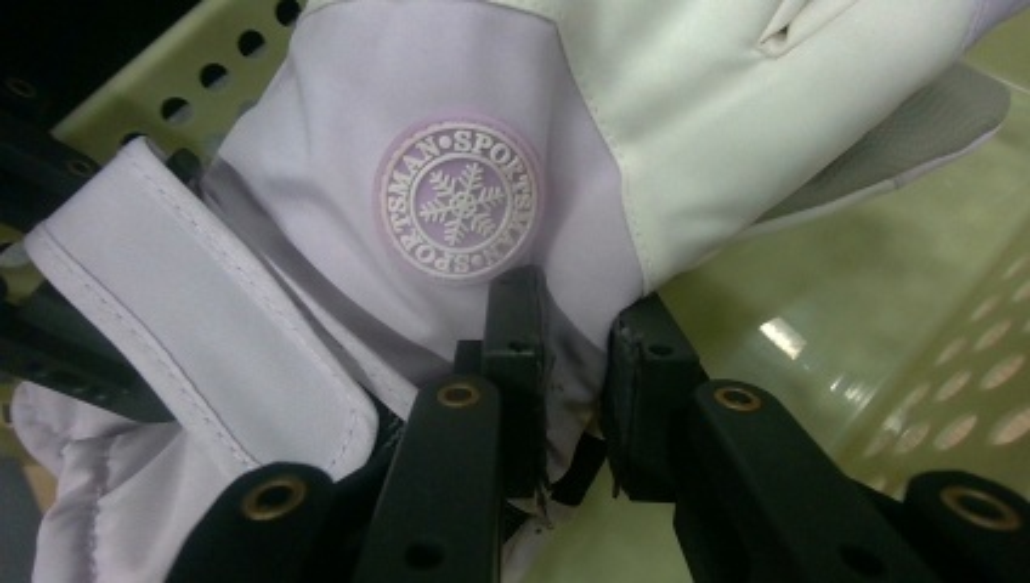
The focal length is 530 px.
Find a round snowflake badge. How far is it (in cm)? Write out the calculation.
Pixel: (457, 202)
Edge pixels: (380, 199), (538, 199)
Apparent size = 538 - 380 = 158 px
True size ~ 2.7 cm
Depth = focal length * true size / apparent size = 530 * 2.7 / 158 = 9.1 cm
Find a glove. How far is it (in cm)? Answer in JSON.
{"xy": [678, 98], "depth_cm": 8.9}
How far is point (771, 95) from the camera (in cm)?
8.6
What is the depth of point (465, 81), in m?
0.088
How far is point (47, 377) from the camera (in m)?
0.089
